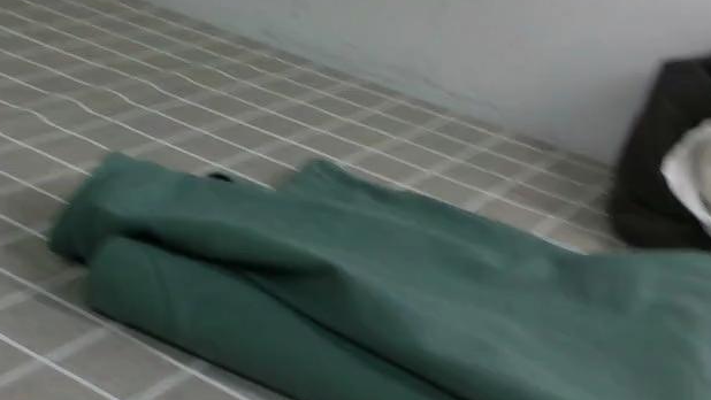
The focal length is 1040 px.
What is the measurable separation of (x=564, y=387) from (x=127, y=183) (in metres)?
0.25

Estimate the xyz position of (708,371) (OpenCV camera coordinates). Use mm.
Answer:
(143, 70, 435)

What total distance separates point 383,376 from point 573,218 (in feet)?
0.97

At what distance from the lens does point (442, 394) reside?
1.361 ft

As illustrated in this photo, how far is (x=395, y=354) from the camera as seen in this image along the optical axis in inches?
16.36

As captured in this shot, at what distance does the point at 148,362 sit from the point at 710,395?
233 millimetres

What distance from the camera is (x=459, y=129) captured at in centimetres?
81.5

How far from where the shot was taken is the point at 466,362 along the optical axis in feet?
1.33

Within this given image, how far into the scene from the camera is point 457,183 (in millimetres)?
708

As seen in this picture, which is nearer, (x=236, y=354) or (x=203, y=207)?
(x=236, y=354)

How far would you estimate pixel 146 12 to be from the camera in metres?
0.99

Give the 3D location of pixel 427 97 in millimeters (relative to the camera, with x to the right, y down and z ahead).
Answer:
(58, -84, 853)

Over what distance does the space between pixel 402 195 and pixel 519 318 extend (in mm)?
156

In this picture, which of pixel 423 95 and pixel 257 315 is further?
pixel 423 95

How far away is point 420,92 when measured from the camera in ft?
2.81

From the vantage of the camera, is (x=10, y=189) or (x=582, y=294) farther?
(x=10, y=189)

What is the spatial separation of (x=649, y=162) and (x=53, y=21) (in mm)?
538

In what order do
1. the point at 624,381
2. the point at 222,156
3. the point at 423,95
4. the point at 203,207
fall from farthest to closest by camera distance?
1. the point at 423,95
2. the point at 222,156
3. the point at 203,207
4. the point at 624,381

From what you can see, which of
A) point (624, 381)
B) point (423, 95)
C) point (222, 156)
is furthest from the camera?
point (423, 95)

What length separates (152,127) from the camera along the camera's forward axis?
72.1 centimetres

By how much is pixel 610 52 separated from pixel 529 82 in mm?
66

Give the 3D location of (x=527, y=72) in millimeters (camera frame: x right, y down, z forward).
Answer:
(129, -96, 799)

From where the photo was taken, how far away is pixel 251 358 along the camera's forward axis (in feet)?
1.45
